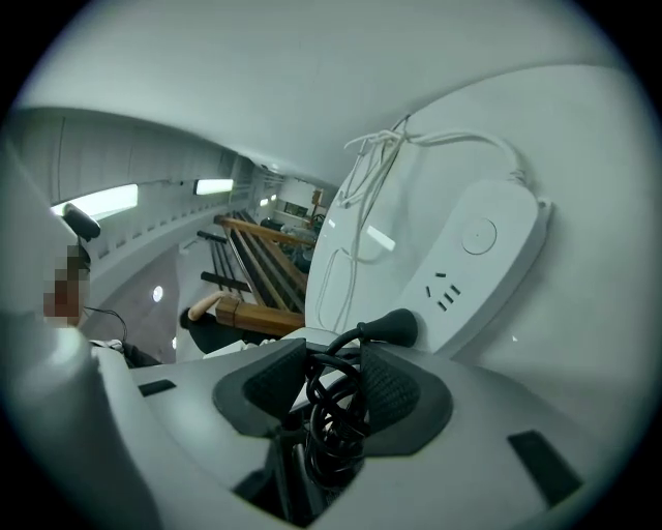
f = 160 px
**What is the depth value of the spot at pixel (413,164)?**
17 cm

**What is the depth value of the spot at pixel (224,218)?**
257 cm

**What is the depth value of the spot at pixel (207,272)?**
311 cm

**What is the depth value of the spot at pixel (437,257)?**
9 cm

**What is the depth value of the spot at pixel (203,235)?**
377 cm

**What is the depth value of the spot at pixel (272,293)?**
148 cm

